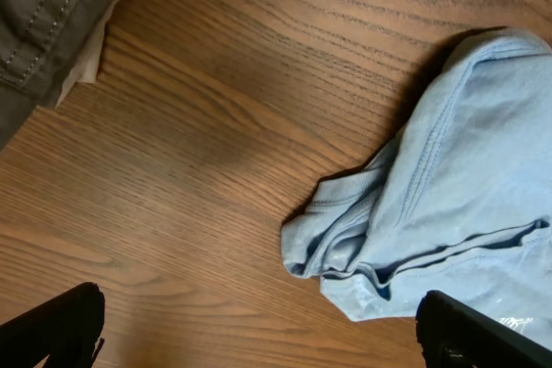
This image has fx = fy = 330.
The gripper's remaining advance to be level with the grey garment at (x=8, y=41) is 0.058 m.
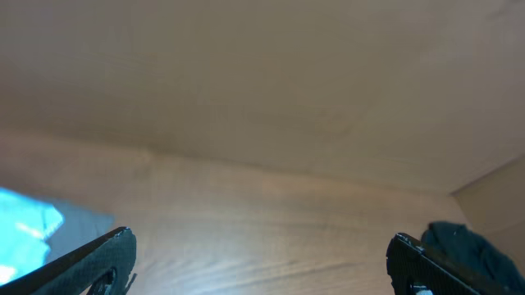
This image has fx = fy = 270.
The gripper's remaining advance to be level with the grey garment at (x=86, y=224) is 0.258 m.
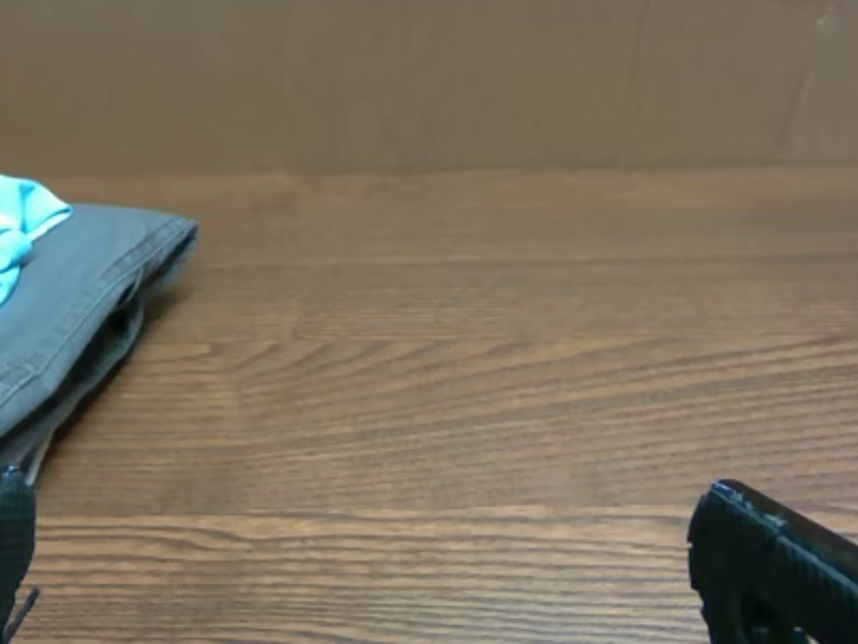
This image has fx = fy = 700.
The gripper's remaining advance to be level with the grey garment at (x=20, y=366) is 0.173 m.
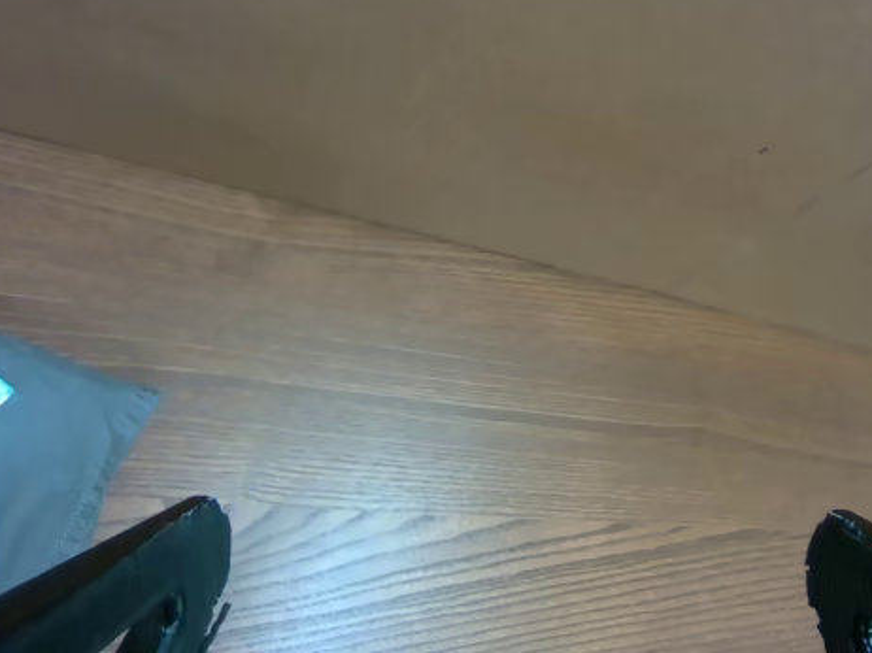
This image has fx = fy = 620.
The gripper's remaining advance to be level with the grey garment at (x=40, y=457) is 0.185 m.
